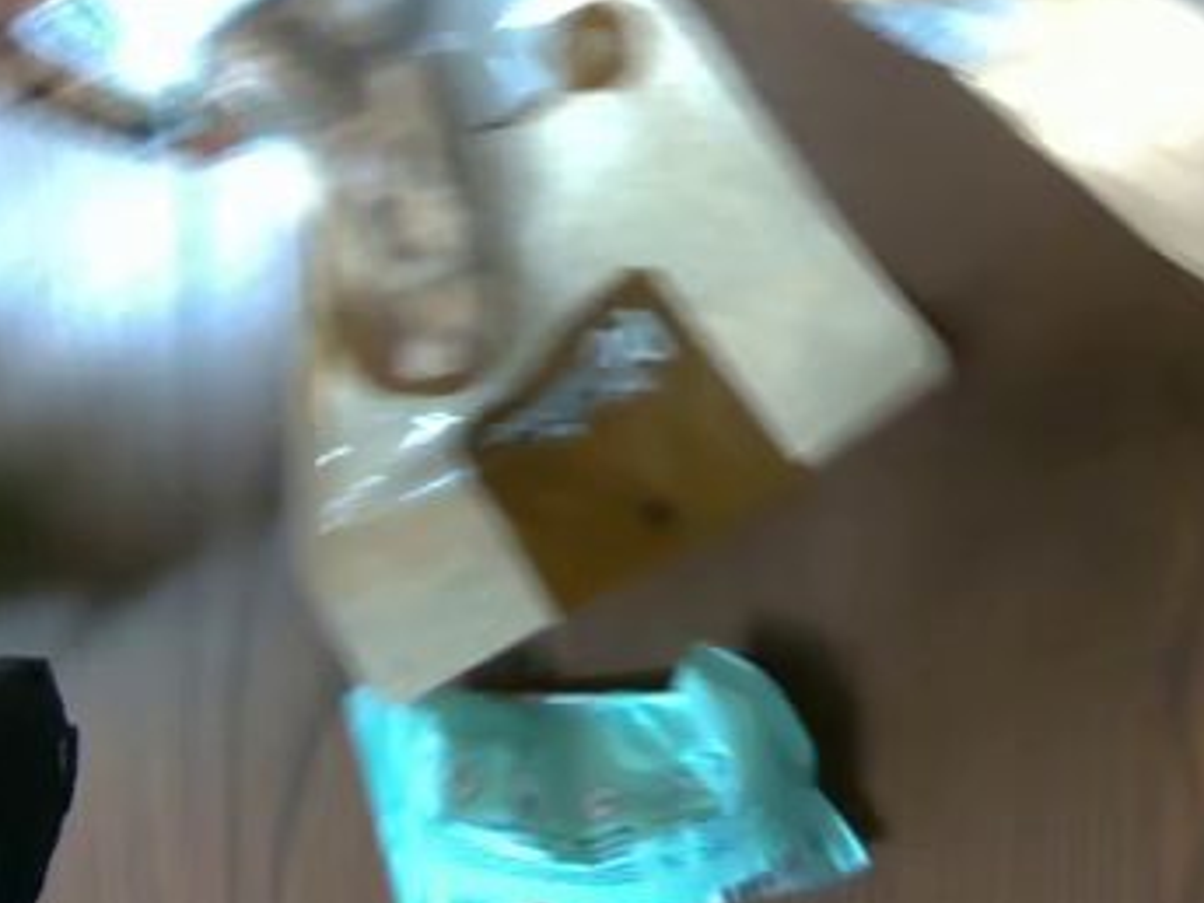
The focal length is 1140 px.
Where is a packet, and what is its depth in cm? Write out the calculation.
Pixel: (582, 813)
Endpoints: (378, 823), (812, 769)
Size in the image = √((812 - 378)² + (823 - 769)²) = 437 px
True size ≈ 11.4 cm
Depth = focal length · true size / size in the image = 1140 · 11.4 / 437 = 29.7 cm
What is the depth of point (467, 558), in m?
0.264
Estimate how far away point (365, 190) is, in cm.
26.3
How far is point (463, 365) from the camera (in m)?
0.261
